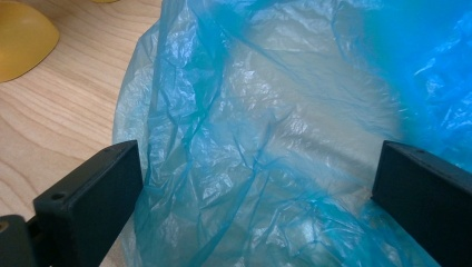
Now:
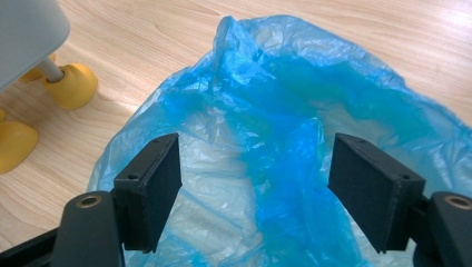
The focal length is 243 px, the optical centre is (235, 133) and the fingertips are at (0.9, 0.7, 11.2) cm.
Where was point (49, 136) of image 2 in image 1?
[76, 34]
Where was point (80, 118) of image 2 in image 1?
[120, 13]
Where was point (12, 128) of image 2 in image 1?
[20, 11]
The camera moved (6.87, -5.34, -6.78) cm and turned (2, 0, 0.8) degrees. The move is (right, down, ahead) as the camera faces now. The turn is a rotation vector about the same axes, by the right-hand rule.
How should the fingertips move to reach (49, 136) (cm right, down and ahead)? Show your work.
Match in image 1: (76, 34)
Lens distortion: small
Without the rotation = (76, 34) rotated by (-2, 0, -0.8) degrees = (77, 46)
Shift in y = 46 - 136 = -90 px
Pixels from centre = 46 - 133 = -87 px
Depth = (focal length × move down - pixels from centre × move ahead) / shift = (243 × (-5.34) - (-87) × (-6.78)) / (-90) = (-1297.62 - 589.86) / (-90) = -1887.48 / (-90) = 21.0 cm
Right of the camera ≈ -16.3 cm
Down from the camera ≈ 0.3 cm
Offset = (right, down, depth) - fingertips = (-16.3, 0.3, 21.0) - (0.9, 0.7, 11.2) = (-17.2, -0.4, 9.8) cm
Would closing now pinch that exact spot? no
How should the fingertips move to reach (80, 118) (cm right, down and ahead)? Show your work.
Match in image 1: (120, 13)
Lens distortion: small
Without the rotation = (120, 13) rotated by (-2, 0, -0.8) degrees = (120, 25)
Shift in y = 25 - 118 = -93 px
Pixels from centre = 25 - 133 = -108 px
Depth = (focal length × move down - pixels from centre × move ahead) / shift = (243 × (-5.34) - (-108) × (-6.78)) / (-93) = (-1297.62 - 732.24) / (-93) = -2029.86 / (-93) = 21.8 cm
Right of the camera = (x - centre x) × depth / focal length = (80 - 235) × 21.8 / 243 = -13.9 cm
Down from the camera = (y - centre y) × depth / focal length = (118 - 133) × 21.8 / 243 = -1.3 cm
Offset = (right, down, depth) - fingertips = (-13.9, -1.3, 21.8) - (0.9, 0.7, 11.2) = (-14.8, -2.0, 10.6) cm
Would closing now pinch that exact spot? no
